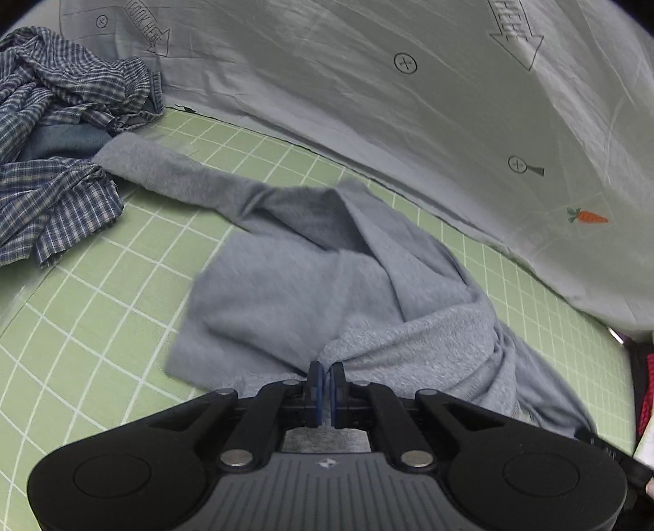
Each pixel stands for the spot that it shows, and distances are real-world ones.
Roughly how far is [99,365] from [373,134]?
1.309 ft

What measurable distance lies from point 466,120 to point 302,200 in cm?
23.4

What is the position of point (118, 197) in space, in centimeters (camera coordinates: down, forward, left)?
(-9.5, 22.8, 19.3)

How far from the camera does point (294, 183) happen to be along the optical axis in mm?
335

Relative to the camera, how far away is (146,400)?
18.3 cm

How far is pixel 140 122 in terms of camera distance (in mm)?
300

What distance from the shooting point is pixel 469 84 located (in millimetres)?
256

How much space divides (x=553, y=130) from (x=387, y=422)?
0.377 meters

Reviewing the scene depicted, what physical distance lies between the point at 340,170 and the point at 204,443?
0.374 metres

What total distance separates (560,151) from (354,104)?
269mm

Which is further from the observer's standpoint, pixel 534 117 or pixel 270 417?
pixel 534 117

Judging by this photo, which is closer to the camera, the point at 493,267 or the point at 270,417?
the point at 270,417

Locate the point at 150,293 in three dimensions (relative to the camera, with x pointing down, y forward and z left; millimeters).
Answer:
(-5, 221, 142)

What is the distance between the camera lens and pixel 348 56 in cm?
28.0

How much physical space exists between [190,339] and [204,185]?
148 mm

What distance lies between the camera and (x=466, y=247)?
0.388 metres

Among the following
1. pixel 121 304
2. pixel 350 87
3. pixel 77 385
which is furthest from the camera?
pixel 350 87

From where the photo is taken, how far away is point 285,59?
299 mm

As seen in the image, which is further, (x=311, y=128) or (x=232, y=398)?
(x=311, y=128)

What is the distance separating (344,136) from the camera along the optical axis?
369mm

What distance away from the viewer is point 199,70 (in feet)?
1.082

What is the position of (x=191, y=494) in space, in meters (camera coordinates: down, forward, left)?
(0.038, 0.046, 0.026)

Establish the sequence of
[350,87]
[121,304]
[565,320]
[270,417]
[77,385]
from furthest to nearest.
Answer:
[565,320], [350,87], [121,304], [77,385], [270,417]
